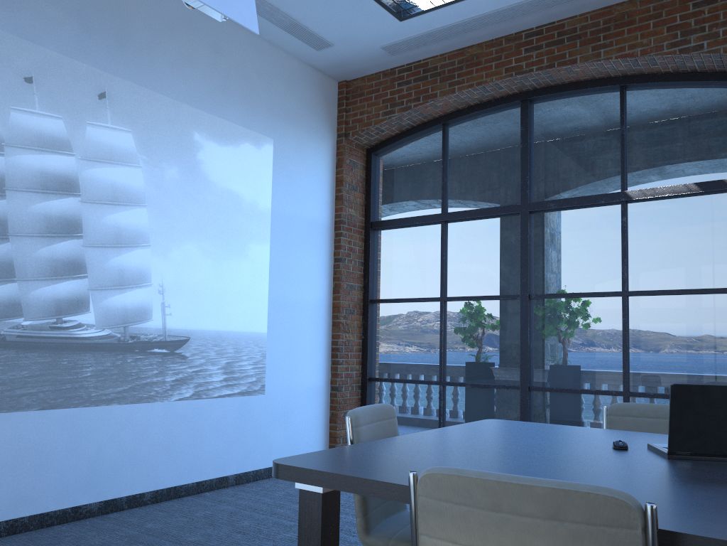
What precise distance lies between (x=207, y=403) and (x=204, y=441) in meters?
0.30

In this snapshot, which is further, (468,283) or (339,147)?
(339,147)

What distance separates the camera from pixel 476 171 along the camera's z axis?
20.3ft

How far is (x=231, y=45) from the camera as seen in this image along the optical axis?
5.47 m

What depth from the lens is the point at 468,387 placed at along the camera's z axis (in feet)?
19.9

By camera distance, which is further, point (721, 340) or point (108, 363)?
point (721, 340)

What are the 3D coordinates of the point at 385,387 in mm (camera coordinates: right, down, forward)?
(228, 937, 6633)

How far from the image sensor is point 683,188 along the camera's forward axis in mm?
5037

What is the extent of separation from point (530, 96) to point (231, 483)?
14.3 feet

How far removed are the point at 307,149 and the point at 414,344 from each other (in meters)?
2.24

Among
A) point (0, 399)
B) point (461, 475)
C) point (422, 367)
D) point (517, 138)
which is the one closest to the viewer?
point (461, 475)

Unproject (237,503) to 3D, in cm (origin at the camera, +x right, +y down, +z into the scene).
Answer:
(-95, 155, 476)

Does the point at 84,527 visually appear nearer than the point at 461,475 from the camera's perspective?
No

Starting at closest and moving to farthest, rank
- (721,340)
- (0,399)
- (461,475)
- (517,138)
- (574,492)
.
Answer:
(574,492) → (461,475) → (0,399) → (721,340) → (517,138)

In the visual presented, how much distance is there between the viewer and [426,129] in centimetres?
647

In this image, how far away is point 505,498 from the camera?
138 cm

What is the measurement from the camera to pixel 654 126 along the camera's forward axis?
207 inches

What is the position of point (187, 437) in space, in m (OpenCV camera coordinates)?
(-1.39, 1.10, 4.97)

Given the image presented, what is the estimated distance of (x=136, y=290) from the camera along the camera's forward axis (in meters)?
4.64

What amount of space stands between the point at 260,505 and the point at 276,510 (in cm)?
19

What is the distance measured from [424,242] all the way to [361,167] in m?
1.12

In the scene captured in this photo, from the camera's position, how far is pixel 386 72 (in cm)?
637

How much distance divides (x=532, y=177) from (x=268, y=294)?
2677 millimetres
